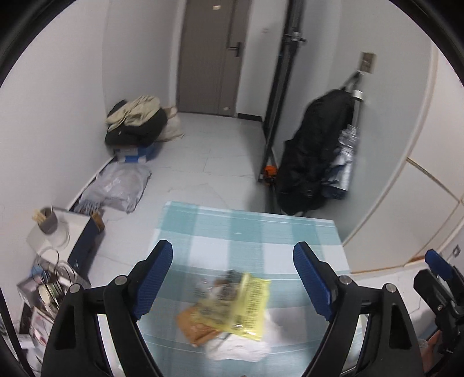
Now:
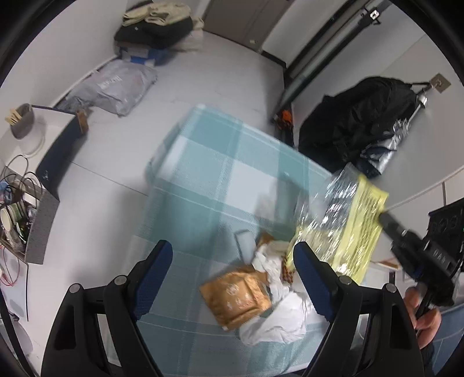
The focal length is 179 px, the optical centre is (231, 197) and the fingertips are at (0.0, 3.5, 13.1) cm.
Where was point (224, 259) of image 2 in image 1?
[191, 300]
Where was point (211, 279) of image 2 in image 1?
[183, 313]
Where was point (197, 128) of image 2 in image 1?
[165, 220]
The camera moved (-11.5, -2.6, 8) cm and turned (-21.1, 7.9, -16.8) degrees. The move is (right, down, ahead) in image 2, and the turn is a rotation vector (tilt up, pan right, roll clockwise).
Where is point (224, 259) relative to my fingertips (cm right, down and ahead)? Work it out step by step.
In image 1: (191, 300)
Lens distortion: too large to triangulate
Depth by eye: about 17.0 cm
Right of the camera: about -0.7 cm
Down from the camera: about 6.1 cm
From the fingertips = (right, down, depth) - fingertips = (-0.7, 6.1, 17.0) - (0.0, 3.5, 13.1) = (-0.7, 2.6, 3.9) cm
Would the fingertips close on that exact spot? no
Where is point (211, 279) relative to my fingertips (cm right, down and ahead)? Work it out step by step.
In image 1: (183, 313)
Lens distortion: too large to triangulate
Depth by eye: about 15.7 cm
Right of the camera: about -1.9 cm
Down from the camera: about 7.8 cm
From the fingertips = (right, down, depth) - fingertips = (-1.9, 7.8, 15.7) - (0.0, 3.5, 13.1) = (-1.9, 4.3, 2.6) cm
Would the fingertips close on that exact spot? no
